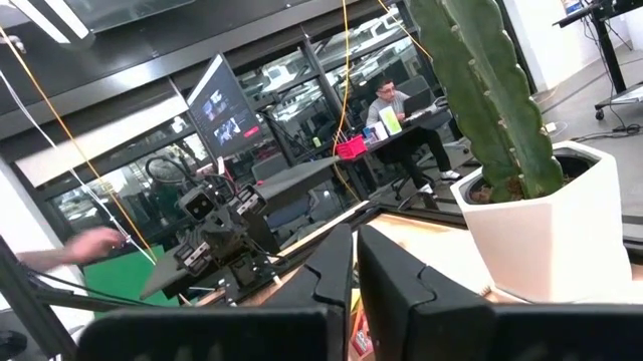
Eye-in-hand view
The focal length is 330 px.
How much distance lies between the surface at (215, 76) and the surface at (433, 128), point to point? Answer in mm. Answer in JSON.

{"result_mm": 2385}

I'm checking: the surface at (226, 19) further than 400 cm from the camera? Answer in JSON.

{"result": false}

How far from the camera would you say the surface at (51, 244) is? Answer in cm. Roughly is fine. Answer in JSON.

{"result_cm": 289}

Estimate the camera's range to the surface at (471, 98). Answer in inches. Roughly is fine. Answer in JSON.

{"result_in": 12}

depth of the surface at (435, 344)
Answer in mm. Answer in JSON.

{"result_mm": 50}

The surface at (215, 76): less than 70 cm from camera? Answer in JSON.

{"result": false}

